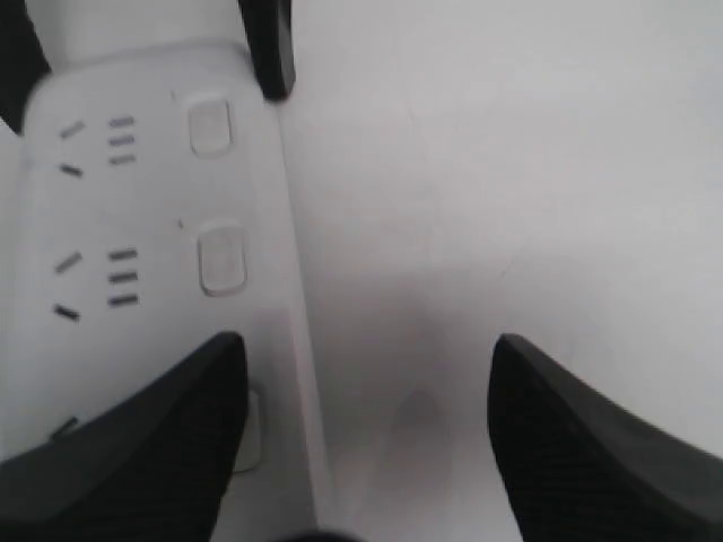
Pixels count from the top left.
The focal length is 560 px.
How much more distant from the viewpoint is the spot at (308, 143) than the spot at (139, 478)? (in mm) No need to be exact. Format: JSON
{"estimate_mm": 116}
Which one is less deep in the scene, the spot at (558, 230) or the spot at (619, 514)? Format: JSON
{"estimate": "spot at (619, 514)"}
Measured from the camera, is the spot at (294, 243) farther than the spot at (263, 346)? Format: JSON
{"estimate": true}
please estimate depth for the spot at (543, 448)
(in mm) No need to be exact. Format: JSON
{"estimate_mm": 91}
